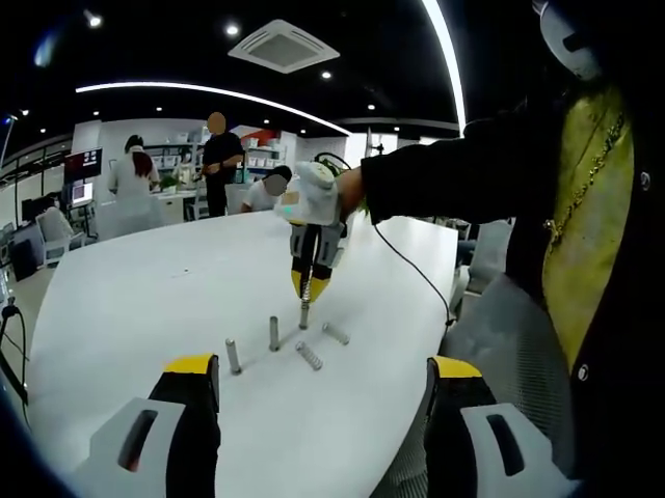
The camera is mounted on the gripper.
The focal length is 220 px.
Query: Is it more than 300 cm from the camera to point <344, 141>? (yes/no)
Result: yes
Query: distance camera point <188, 267>
Result: 52.8 cm
Query: ok so point <354, 362> and point <283, 238>, which one is further away from the camera in this shot
Result: point <283, 238>
Query: How far is point <466, 332> beyond point <420, 400> as seen from the camera?
Result: 7.7 cm
Query: Can you tell how far point <494, 281> is from the camera?
Result: 30.6 cm
